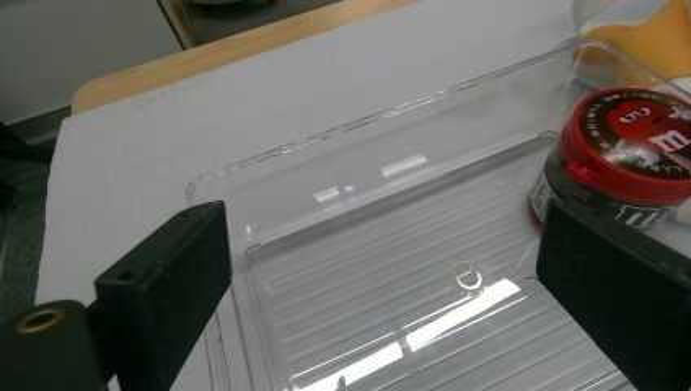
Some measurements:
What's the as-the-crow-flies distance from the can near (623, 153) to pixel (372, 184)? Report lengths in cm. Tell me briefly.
The segment joining the can near (623, 153) and pixel (372, 184) has a length of 15.0 cm.
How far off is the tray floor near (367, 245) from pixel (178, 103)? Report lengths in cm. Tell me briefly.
Measured point to point, pixel (178, 103) and the tray floor near (367, 245) are 24.8 cm apart.
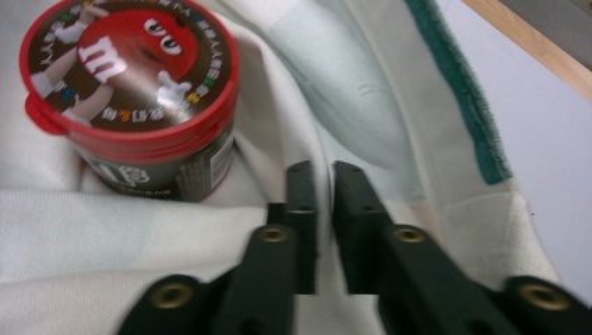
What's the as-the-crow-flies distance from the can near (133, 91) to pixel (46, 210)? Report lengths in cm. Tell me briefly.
The segment joining the can near (133, 91) and pixel (46, 210) has a length of 4.4 cm.
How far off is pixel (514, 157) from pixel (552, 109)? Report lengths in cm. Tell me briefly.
Measured point to point, pixel (552, 109) and pixel (514, 157) are 7.9 cm apart.
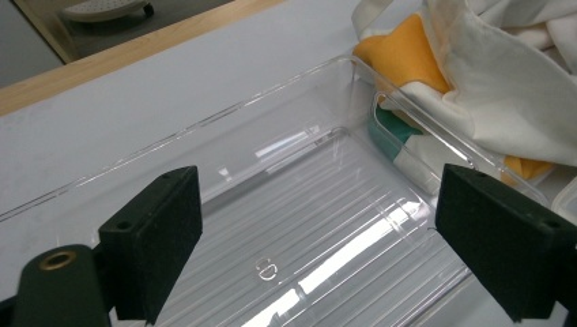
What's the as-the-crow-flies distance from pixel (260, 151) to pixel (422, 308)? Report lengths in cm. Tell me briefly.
The segment joining pixel (260, 151) and pixel (422, 308) has a length of 17.2 cm.
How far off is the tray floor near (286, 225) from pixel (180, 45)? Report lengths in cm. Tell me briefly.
Measured point to point, pixel (180, 45) and the tray floor near (286, 225) are 28.8 cm apart.
